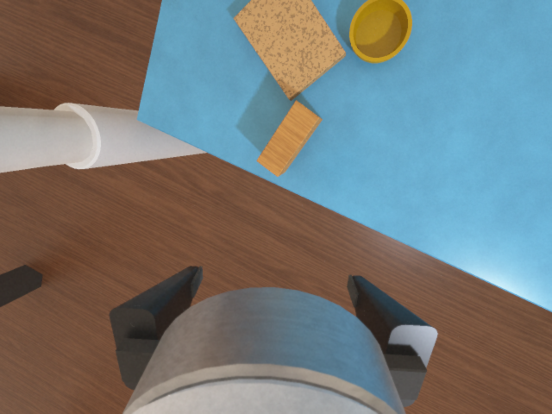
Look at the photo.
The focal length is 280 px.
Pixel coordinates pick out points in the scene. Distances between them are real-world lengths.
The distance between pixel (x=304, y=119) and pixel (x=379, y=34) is 0.117 m.
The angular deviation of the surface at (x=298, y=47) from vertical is 90 degrees.
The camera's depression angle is 70 degrees.
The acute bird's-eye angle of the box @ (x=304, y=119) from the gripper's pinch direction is 58 degrees.
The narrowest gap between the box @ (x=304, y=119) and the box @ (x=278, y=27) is 0.011 m.
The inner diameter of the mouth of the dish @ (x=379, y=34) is 0.050 m.
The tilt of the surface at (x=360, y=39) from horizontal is 2 degrees.
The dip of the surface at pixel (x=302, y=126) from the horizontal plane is 0 degrees.
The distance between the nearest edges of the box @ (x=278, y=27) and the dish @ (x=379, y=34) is 0.007 m.
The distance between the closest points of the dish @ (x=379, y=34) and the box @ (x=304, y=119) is 0.069 m.
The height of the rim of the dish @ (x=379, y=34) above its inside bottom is 0.016 m.
